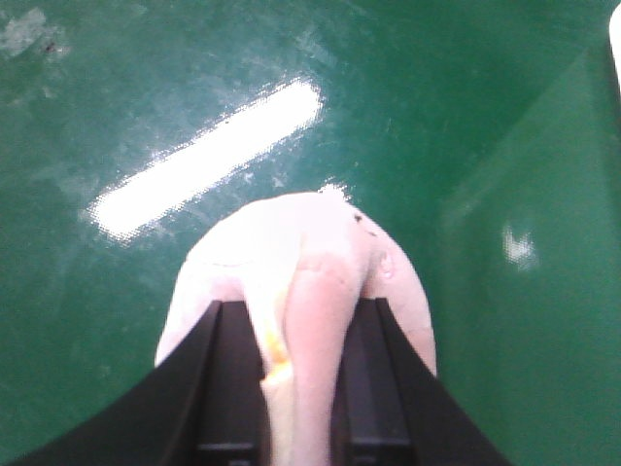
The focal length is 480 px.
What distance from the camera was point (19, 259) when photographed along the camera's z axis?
0.173 m

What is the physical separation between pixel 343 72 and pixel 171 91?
7.2 cm

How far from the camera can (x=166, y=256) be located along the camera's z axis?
0.571 ft

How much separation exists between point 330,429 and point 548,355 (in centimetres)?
10.7

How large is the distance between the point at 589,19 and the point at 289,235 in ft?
0.622

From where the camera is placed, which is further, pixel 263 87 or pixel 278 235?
pixel 263 87

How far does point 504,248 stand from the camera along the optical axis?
0.179 metres

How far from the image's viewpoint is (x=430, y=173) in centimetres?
18.7

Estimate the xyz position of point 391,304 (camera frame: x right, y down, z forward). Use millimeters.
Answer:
(22, 19, 130)

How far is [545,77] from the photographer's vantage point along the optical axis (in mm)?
202

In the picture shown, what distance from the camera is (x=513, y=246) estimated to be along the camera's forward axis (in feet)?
0.588

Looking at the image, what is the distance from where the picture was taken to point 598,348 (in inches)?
6.66

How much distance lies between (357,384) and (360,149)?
0.118 metres

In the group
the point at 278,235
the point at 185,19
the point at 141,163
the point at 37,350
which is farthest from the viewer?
the point at 185,19

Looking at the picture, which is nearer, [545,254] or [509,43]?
[545,254]

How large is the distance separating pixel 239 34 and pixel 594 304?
0.572ft

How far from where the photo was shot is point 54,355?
6.43 inches

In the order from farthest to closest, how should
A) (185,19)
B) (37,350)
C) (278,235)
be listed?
(185,19) > (37,350) > (278,235)

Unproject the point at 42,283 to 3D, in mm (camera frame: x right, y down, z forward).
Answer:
(-95, 18, 170)

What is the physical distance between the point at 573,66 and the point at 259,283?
0.584ft

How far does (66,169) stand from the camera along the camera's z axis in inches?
7.23

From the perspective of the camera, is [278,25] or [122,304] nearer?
[122,304]

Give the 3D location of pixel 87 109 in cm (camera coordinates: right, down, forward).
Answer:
(-9.0, -5.0, 19.2)
